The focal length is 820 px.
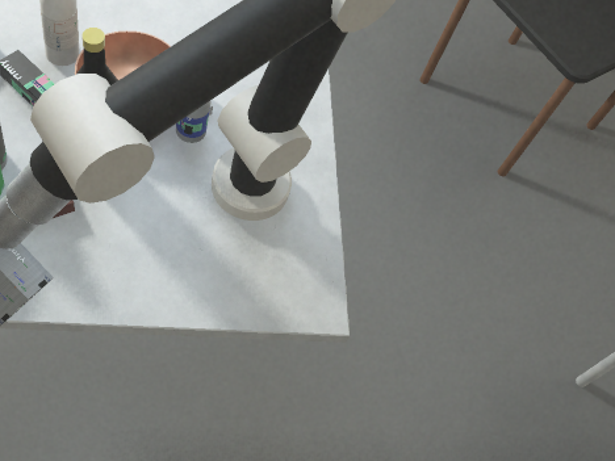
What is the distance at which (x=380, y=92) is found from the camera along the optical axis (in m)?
2.49

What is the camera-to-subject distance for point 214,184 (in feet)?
4.32

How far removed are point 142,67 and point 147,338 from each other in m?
1.16

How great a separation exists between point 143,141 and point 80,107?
7.7 centimetres

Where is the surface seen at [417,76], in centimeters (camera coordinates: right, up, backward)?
(33.9, 47.8, -254.8)

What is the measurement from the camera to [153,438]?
184.9 centimetres

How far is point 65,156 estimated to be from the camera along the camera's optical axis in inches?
34.15

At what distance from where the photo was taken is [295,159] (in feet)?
4.06

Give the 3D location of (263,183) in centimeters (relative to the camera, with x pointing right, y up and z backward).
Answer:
(-7.0, 7.5, -128.7)

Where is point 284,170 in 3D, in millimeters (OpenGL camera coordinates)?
(-36, 93, -1248)

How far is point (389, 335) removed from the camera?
2.10 metres

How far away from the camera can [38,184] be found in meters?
0.92

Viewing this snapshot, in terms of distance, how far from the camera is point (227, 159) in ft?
4.41

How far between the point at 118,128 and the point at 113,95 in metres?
0.04

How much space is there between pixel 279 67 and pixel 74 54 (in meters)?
0.49

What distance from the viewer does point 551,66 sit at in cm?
268.3
